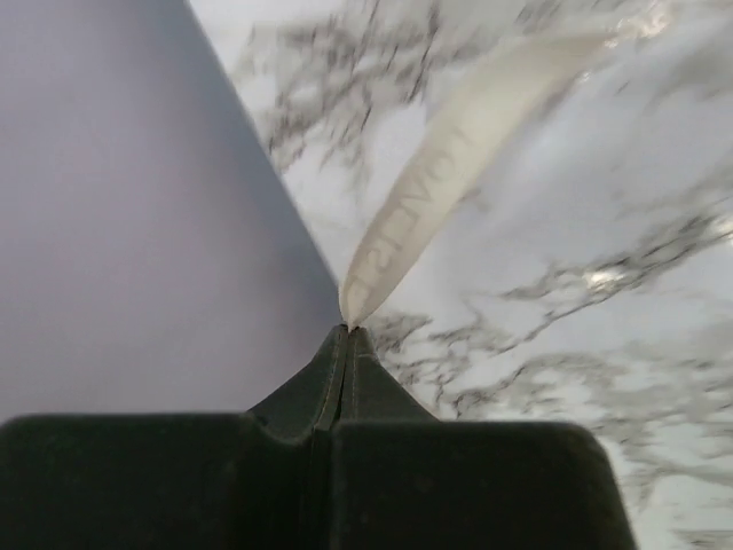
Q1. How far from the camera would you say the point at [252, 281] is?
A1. ~24.9 cm

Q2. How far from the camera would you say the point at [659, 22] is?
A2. ~14.7 cm

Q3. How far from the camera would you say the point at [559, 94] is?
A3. ~16.7 cm

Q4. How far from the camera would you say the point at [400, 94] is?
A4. ~19.5 cm

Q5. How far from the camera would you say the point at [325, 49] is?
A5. ~20.2 cm

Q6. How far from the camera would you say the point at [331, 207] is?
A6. ~23.3 cm

